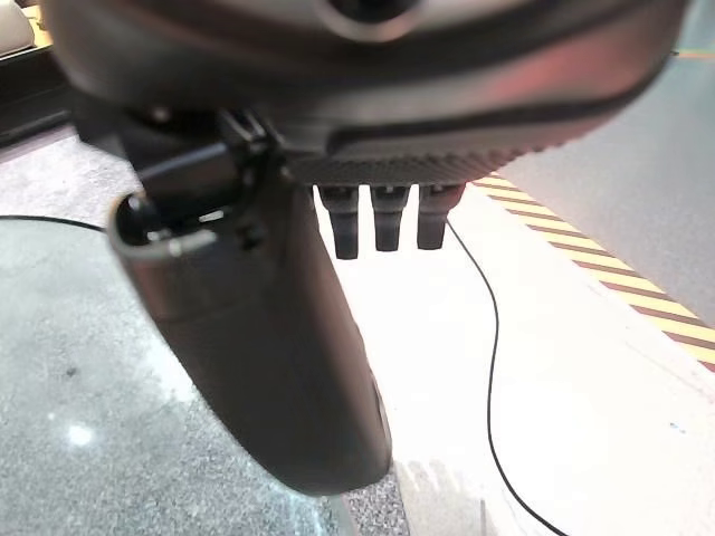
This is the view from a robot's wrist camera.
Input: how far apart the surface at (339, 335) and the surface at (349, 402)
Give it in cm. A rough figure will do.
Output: Estimated: 2 cm.
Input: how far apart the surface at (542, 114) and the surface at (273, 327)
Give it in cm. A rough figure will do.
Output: Estimated: 6 cm.
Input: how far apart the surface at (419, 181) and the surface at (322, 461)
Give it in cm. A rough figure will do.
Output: Estimated: 8 cm.
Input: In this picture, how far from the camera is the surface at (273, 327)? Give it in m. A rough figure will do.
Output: Close to 0.06 m.
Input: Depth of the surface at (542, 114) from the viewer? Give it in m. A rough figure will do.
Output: The camera is 0.05 m from the surface at (542, 114).
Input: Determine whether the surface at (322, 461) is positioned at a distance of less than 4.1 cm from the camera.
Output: No.
